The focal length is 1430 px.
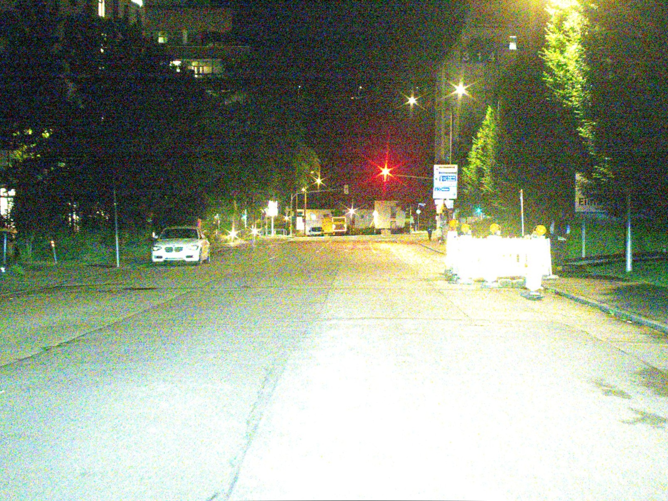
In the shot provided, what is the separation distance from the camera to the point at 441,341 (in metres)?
17.7

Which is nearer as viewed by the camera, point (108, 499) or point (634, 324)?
point (108, 499)

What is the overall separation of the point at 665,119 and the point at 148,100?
101ft

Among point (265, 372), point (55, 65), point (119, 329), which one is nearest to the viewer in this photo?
point (265, 372)

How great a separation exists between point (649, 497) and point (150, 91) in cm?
5164

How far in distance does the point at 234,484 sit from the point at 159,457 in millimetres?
932

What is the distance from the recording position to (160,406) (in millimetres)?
11408

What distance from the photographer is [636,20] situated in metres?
28.9

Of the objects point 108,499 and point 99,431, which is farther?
point 99,431

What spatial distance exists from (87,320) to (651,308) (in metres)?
9.19

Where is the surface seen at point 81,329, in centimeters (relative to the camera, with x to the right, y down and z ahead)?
(-350, 108, 1983)

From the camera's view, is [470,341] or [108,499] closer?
[108,499]

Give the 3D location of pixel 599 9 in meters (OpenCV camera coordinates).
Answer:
(5.99, -5.40, 32.17)

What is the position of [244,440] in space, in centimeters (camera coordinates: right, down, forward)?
(-60, 127, 966)

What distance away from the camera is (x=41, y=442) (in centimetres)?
954

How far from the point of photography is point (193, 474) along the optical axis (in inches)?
332

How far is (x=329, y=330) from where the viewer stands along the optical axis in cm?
1931

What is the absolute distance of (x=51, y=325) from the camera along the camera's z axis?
20.3 metres

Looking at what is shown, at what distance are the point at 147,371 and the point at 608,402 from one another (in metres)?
4.61

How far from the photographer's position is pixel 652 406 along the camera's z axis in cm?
1183

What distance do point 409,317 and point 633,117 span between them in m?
12.4

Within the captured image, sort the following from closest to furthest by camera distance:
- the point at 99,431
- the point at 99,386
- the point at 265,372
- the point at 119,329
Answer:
1. the point at 99,431
2. the point at 99,386
3. the point at 265,372
4. the point at 119,329

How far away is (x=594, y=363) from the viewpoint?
15.3 meters
